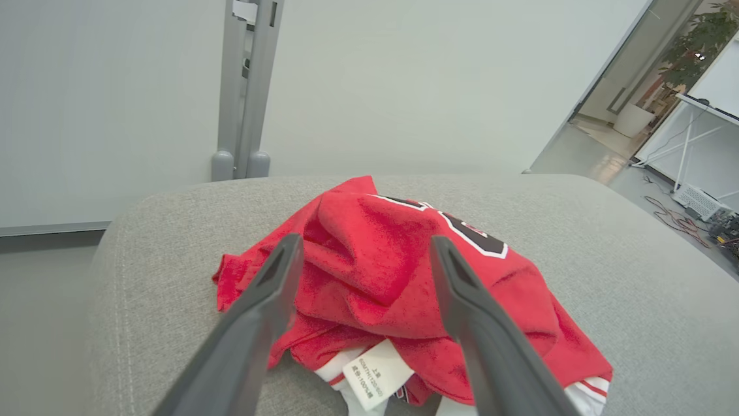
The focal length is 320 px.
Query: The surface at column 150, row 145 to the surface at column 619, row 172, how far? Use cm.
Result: Approx. 357 centimetres.
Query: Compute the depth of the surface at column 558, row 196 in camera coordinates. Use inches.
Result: Approx. 25 inches.
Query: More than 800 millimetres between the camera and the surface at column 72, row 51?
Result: No.
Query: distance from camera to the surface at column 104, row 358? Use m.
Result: Approx. 0.21 metres.
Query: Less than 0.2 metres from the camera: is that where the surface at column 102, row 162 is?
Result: No.
